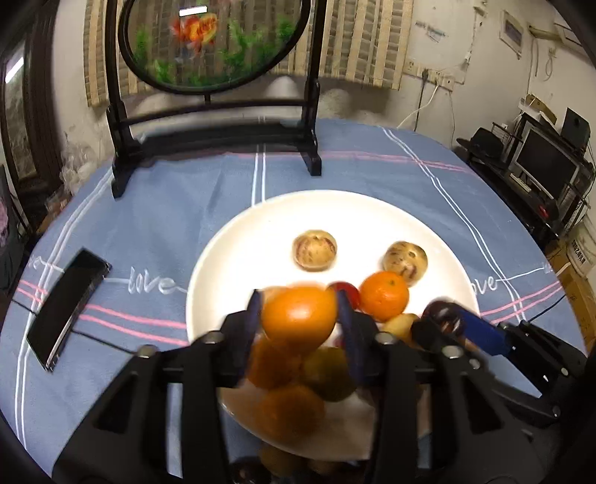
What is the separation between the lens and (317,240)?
19.8cm

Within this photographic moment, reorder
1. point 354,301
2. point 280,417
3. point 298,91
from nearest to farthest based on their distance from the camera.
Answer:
point 280,417 → point 354,301 → point 298,91

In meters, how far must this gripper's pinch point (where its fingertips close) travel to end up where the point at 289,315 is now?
0.035

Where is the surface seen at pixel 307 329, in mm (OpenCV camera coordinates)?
(4, 41, 95)

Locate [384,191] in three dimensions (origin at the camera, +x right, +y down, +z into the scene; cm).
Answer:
(13.0, -6.7, 32.3)

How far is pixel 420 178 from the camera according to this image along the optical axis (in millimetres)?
355

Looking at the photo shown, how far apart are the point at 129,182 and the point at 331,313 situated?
1.312 feet

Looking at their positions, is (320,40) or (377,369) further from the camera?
(320,40)

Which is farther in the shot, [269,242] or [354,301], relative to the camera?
[269,242]

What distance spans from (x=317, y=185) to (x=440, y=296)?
0.743ft

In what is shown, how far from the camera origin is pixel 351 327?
0.088m

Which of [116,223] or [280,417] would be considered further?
[116,223]

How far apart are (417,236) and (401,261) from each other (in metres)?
0.059

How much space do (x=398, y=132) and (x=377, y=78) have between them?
44.0 centimetres

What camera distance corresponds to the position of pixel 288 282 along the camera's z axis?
0.203 meters

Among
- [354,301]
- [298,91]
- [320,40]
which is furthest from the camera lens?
[298,91]

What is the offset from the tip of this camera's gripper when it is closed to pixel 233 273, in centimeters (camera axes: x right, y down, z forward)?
(-5.7, -0.2, 6.5)

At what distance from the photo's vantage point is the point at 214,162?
35.4cm

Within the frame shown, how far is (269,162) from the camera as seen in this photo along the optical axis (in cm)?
37.5

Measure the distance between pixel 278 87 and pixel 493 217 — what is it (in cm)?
90.9

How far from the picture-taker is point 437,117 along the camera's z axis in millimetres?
932

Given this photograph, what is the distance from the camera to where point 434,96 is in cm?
85.7

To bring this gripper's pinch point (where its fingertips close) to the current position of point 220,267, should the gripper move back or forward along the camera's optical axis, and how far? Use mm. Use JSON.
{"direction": "forward", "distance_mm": 57}

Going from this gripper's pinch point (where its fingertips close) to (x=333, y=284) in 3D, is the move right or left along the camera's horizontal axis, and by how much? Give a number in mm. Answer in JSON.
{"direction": "right", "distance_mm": 28}

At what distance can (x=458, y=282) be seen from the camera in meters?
0.187

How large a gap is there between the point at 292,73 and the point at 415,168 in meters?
0.689

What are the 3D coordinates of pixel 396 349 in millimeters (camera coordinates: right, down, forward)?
(35, 41, 69)
